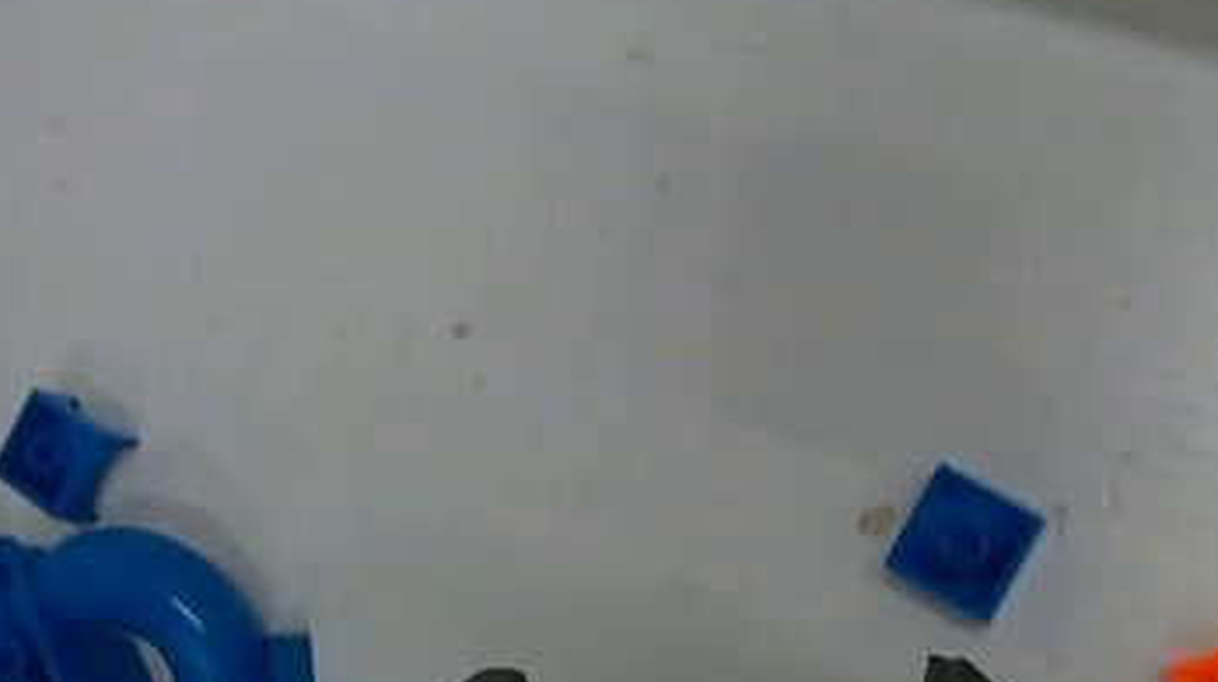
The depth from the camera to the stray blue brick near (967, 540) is 7 in.
